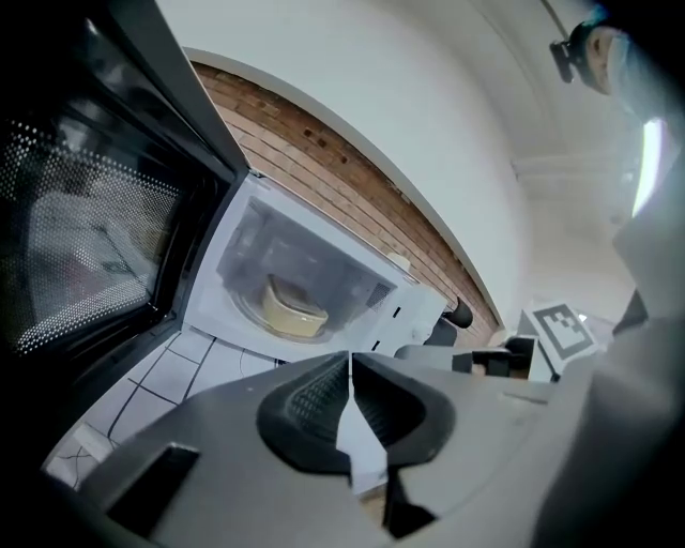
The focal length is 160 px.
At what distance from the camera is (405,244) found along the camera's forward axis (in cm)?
84.3

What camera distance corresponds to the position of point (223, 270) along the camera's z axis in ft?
0.933

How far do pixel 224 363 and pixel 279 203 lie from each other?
0.238 metres

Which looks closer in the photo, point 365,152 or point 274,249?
point 274,249

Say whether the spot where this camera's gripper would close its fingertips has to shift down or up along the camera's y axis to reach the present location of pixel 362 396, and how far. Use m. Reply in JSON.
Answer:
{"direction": "down", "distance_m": 0.029}

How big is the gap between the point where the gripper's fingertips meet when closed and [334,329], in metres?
0.289

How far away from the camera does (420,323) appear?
0.289m

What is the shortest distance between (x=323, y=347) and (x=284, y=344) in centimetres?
8.1

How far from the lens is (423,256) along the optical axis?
91.4 cm

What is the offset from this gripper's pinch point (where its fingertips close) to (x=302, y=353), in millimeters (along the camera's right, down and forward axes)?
(-80, 85, 147)

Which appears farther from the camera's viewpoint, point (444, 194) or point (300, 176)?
point (444, 194)

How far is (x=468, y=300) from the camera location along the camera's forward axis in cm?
126.2

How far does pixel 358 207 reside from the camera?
0.700 meters

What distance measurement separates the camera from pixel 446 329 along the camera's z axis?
3.461 ft

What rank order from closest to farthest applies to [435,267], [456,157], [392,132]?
1. [392,132]
2. [456,157]
3. [435,267]

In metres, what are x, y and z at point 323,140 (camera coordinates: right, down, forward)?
(-0.087, -0.568, 0.574)

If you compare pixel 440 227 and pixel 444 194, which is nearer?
pixel 444 194

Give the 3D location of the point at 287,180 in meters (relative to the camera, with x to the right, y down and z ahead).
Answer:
(-0.225, -0.370, 0.569)

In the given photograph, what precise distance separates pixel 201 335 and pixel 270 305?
0.122 meters

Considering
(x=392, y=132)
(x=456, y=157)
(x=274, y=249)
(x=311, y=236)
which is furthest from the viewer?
(x=456, y=157)

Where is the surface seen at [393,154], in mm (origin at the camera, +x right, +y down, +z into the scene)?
(199, -483, 554)

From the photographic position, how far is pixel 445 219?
73.9 centimetres

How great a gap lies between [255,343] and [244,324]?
0.033 meters

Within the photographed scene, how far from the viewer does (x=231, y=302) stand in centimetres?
24.4

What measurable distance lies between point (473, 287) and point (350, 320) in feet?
4.829

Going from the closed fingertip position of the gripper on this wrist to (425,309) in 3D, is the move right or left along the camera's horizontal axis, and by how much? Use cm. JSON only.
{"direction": "right", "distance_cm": 14.9}

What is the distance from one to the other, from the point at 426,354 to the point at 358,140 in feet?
2.399
